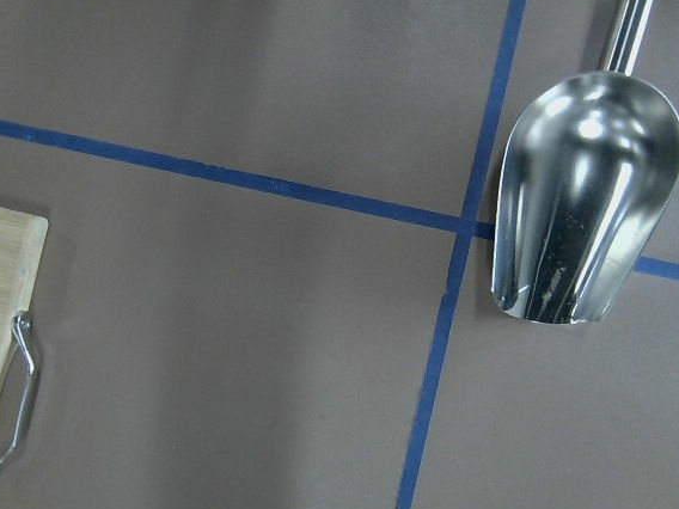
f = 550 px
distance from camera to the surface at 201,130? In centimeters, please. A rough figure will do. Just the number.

35

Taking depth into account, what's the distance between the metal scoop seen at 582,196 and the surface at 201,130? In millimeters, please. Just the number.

235

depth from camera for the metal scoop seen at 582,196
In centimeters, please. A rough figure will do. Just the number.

32

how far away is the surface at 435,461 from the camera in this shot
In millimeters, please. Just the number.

350

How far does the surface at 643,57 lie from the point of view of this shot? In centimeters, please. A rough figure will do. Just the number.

35

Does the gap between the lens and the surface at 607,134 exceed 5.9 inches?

yes

